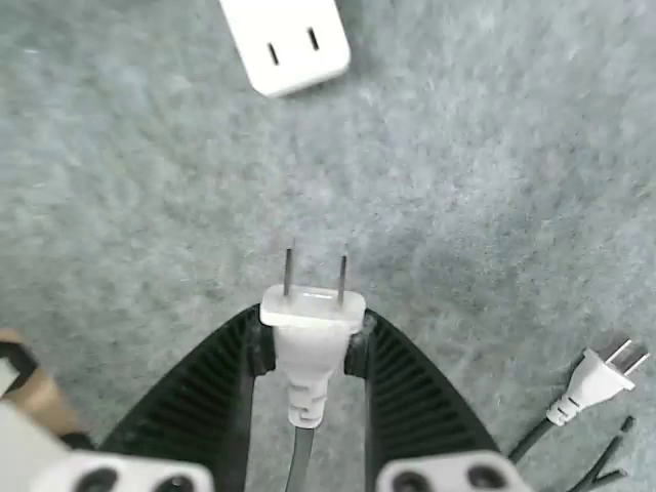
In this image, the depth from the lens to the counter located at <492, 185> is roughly 18.5 centimeters.
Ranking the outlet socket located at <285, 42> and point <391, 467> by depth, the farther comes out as the outlet socket located at <285, 42>.
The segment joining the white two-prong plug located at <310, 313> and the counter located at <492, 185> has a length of 10.3 centimeters.
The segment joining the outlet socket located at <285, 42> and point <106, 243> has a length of 10.3 centimeters.
